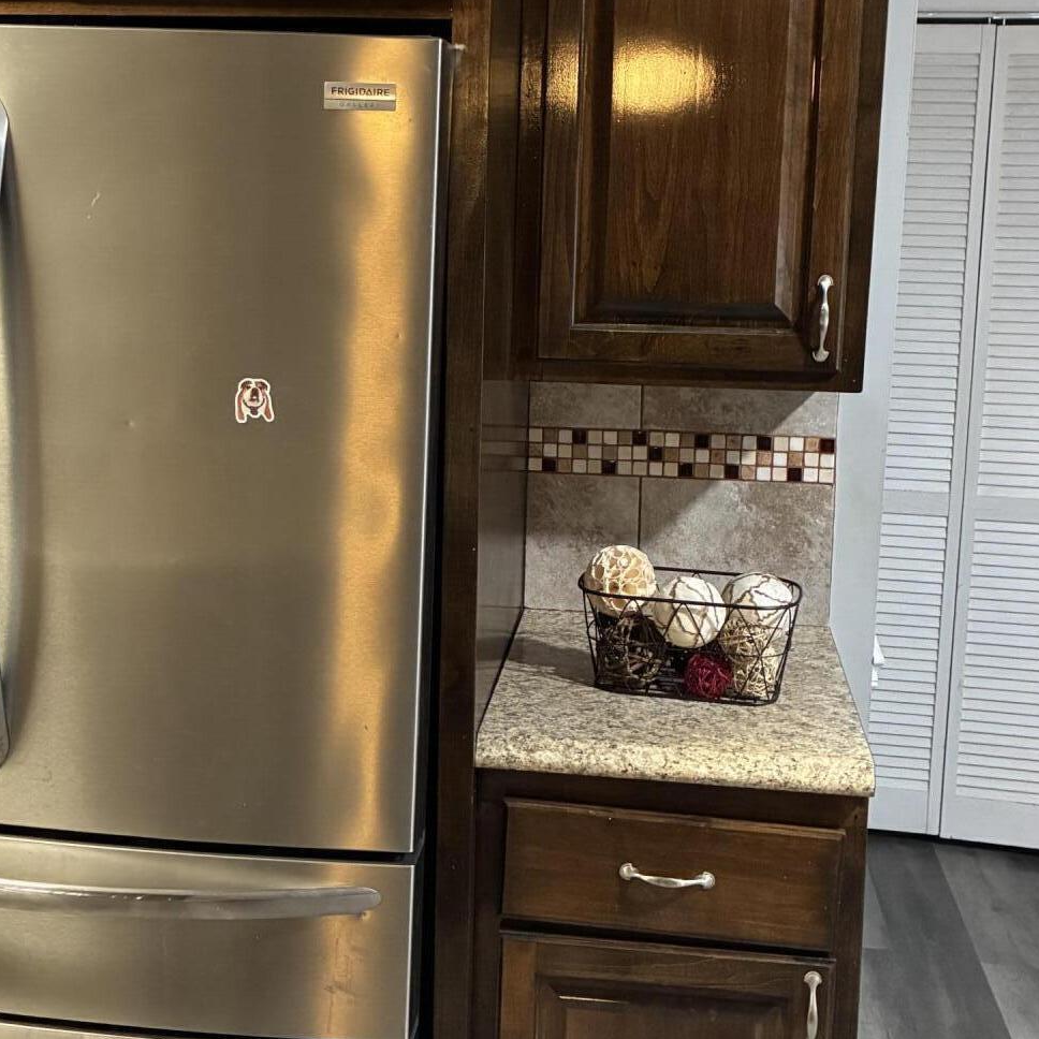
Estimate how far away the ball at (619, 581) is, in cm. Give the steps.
Endpoints: (581, 581), (656, 581)
Real size ≈ 10.4 cm
Size in the image = 656 - 581 = 75 px
Focal length ≈ 1610 px
Distance = focal length × real size / size in the image = 1610 × 10.4 / 75 = 223.3 cm
